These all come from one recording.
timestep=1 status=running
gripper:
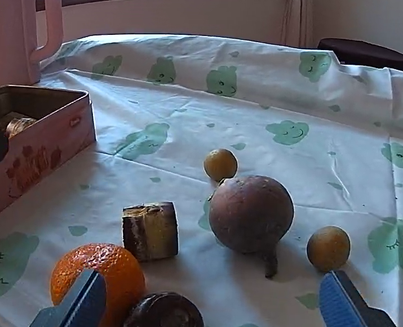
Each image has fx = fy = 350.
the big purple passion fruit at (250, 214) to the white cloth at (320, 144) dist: 18.3 centimeters
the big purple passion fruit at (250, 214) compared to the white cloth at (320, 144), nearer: The big purple passion fruit
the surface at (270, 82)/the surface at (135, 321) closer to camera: The surface at (135, 321)
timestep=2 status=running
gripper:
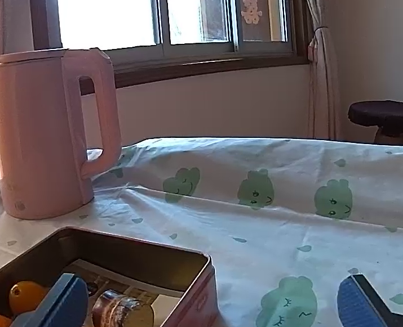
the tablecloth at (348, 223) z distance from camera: 33.9 centimeters
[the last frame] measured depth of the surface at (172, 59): 153.4 centimeters
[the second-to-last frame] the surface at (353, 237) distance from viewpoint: 20.7 centimeters
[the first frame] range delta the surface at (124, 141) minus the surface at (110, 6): -101.4 centimeters
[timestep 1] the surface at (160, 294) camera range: 14.3 centimeters
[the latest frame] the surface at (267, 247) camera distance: 31.4 centimeters
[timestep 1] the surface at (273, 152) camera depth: 31.2 centimeters
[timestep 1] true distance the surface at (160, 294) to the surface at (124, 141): 20.9 centimeters
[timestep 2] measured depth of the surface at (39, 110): 39.1 centimeters
